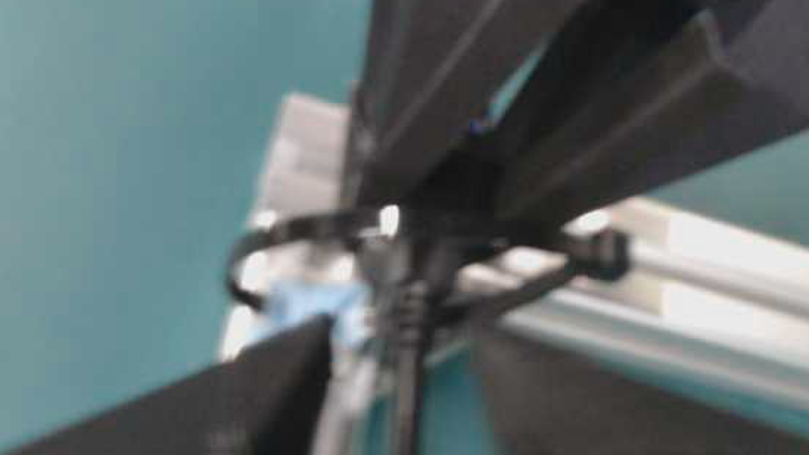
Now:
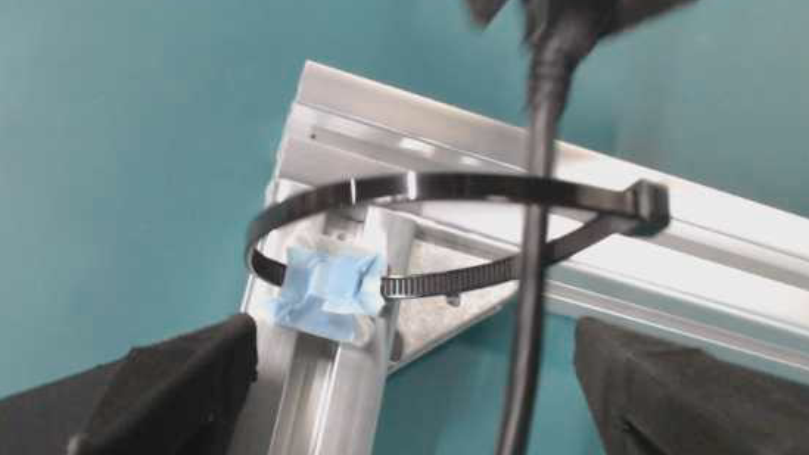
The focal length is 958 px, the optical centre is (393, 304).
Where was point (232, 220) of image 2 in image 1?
[216, 252]
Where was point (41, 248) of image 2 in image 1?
[25, 282]
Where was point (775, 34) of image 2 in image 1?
hidden
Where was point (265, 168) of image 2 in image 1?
[250, 200]
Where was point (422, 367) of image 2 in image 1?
hidden
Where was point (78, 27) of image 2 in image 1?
[63, 61]
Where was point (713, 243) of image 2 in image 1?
[698, 273]
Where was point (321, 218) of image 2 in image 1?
[305, 248]
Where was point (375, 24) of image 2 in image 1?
[359, 55]
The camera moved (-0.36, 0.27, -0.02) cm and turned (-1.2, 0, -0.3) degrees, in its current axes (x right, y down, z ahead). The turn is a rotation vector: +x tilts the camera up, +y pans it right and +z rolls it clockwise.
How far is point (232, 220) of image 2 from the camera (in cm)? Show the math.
In image 1: (216, 252)
Lens distortion: small
Corrected for the turn = (216, 252) rotated by (1.2, 0, 0.3) degrees = (216, 231)
Shift in x = 216 - 232 = -16 px
Pixels from centre = 216 - 393 = -177 px
Depth = (focal length * move right - pixels from centre * move ahead) / shift = (958 * (-0.36) - (-177) * (-0.02)) / (-16) = (-344.88 - 3.54) / (-16) = -348.42 / (-16) = 21.8 cm
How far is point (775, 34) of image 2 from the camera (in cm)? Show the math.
In image 1: hidden, so can't triangulate
Depth by eye ~ 27.2 cm
